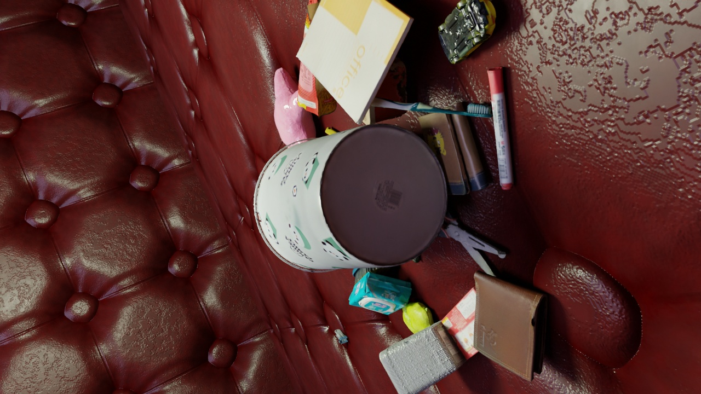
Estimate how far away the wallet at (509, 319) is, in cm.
67.3
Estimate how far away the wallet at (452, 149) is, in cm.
66.4
